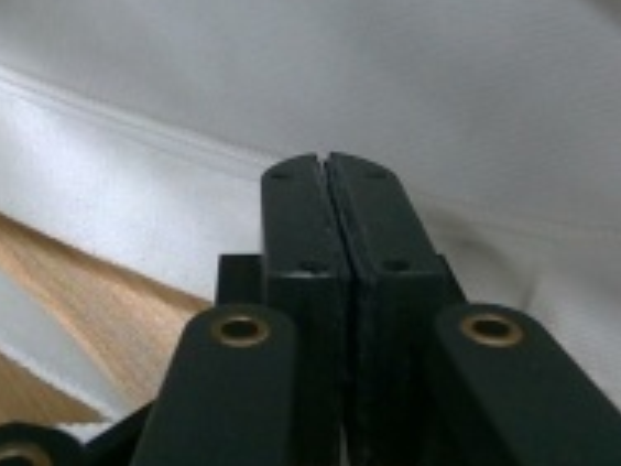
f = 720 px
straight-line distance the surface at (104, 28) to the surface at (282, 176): 0.071 m.
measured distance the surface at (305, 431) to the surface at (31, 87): 0.101 m.
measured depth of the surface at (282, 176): 0.100 m.
